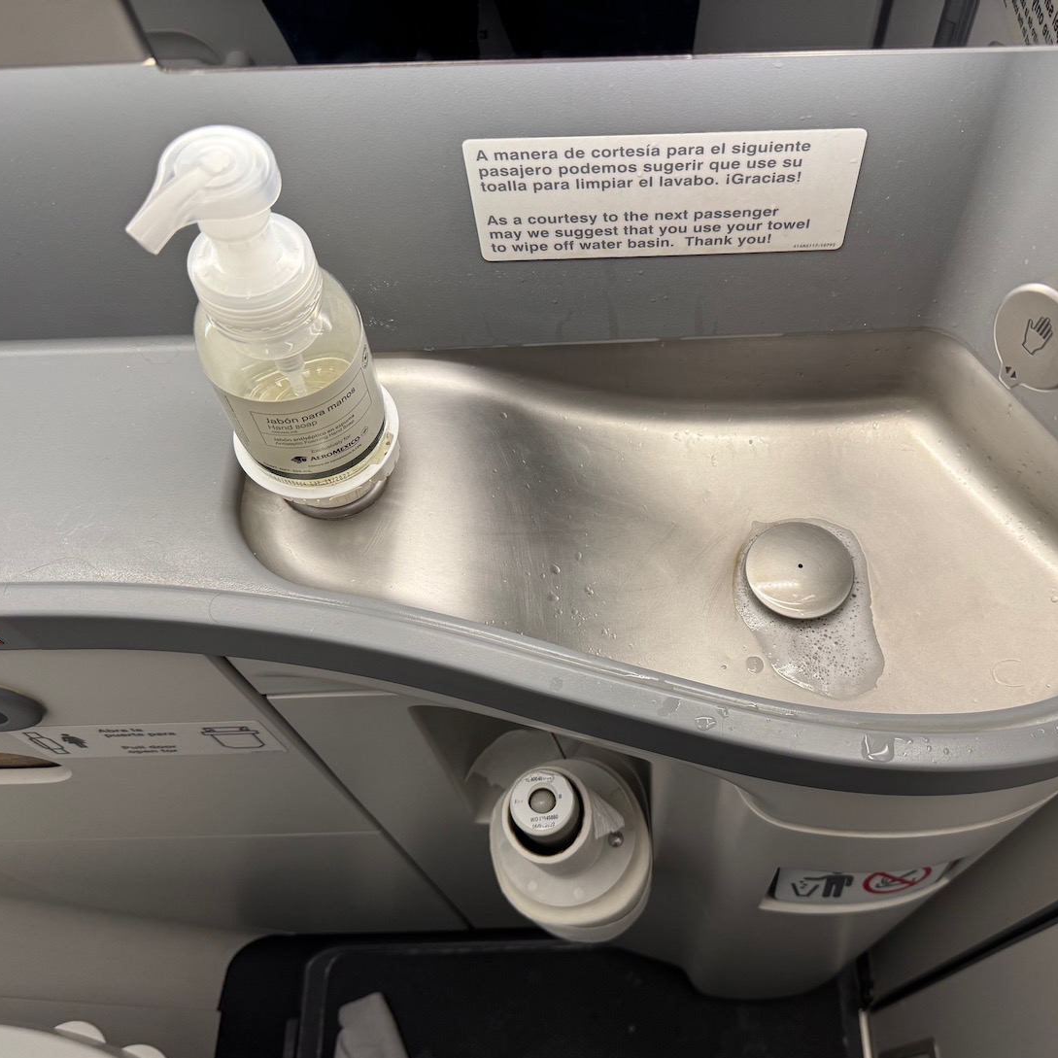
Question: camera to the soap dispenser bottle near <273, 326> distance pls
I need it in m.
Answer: Looks like 0.333m.

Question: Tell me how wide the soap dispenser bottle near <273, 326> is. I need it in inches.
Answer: It's about 2.1in across.

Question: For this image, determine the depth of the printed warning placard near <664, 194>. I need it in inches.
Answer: 15.8in, roughly.

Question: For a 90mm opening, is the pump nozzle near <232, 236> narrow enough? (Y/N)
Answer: Y

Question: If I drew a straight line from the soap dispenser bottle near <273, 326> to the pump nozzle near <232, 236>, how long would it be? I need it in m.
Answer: Just about 0.030m.

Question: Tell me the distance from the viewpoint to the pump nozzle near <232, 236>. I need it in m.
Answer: About 0.314m.

